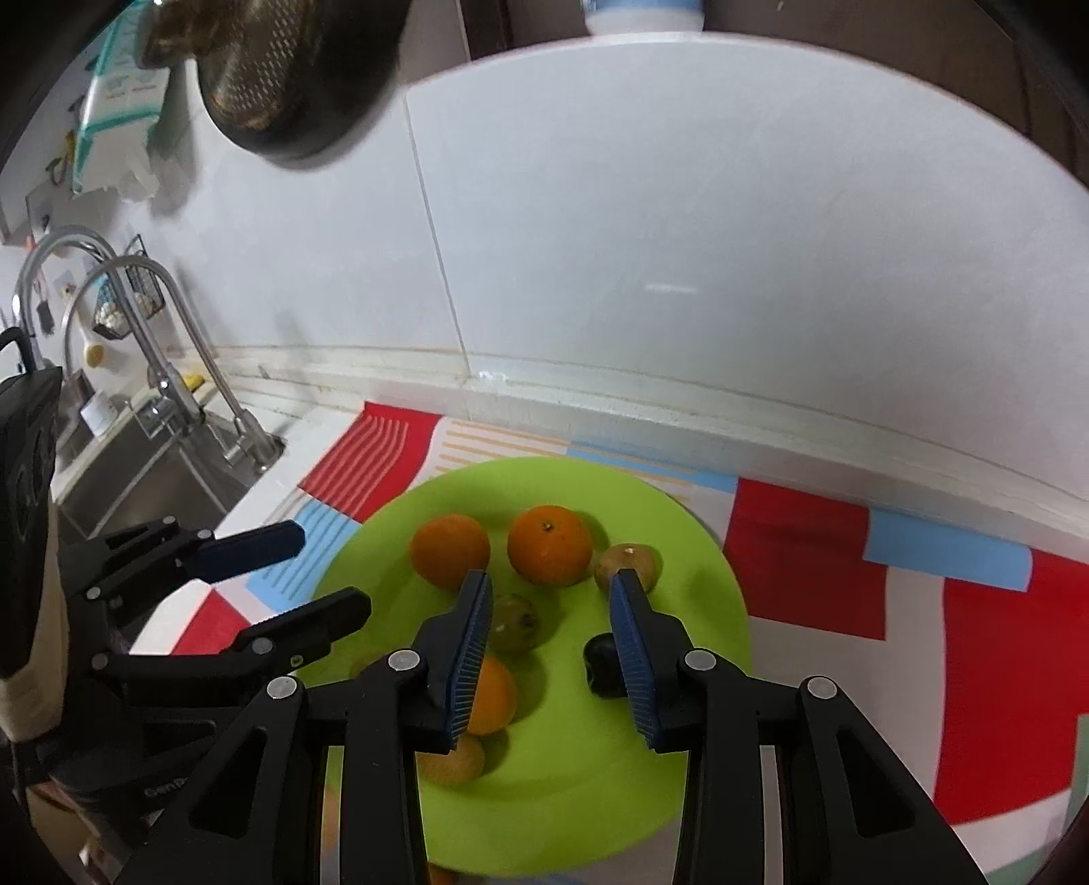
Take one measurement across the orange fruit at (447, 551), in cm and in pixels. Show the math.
True size ≈ 3.8 cm
Edge pixels: (419, 574), (480, 525)
Apparent size = √((480 − 419)² + (574 − 525)²) = 78 px
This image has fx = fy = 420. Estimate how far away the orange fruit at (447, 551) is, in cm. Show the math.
Depth = focal length × true size / apparent size = 420 × 3.8 / 78 = 20.5 cm
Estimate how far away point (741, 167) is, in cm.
12.8
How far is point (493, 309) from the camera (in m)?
0.24
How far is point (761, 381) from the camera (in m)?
0.20
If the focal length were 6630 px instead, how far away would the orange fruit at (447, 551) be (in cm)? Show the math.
Depth = focal length × true size / apparent size = 6630 × 3.8 / 78 = 323.0 cm
